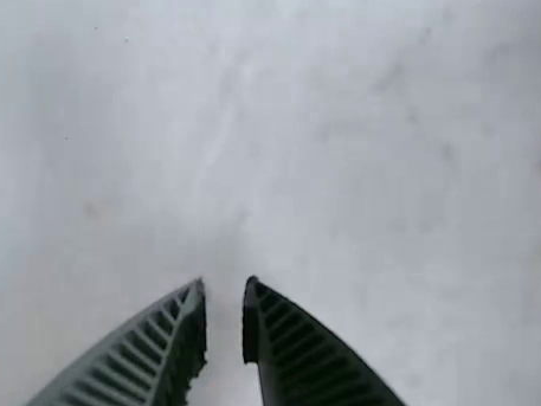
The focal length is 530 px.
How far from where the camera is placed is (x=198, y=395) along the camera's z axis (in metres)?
0.154

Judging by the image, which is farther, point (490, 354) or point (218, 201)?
point (218, 201)

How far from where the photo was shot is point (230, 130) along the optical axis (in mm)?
170

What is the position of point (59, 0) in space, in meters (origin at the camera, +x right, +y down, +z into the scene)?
(-0.078, -0.075, 0.193)

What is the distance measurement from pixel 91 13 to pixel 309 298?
0.127 m

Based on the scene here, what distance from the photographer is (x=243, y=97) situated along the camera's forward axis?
0.172 m

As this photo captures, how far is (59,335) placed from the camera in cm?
16.6

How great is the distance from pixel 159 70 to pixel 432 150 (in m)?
0.092

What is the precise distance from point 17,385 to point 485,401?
0.448 feet

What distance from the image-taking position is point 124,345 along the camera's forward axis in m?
0.104

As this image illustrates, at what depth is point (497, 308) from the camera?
14.7cm

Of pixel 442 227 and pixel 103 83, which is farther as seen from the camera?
pixel 103 83

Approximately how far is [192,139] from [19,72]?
0.073 meters

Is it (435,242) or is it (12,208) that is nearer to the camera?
(435,242)

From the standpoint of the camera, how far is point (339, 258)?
15.6 cm

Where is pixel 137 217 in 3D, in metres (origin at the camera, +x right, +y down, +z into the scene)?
(-0.043, 0.005, 0.170)

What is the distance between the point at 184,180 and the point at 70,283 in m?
0.049

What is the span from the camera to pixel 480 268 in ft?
0.490

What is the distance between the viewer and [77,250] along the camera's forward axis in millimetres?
171

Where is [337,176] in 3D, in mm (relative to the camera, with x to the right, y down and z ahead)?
(20, -8, 161)

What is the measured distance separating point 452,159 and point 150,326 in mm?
97
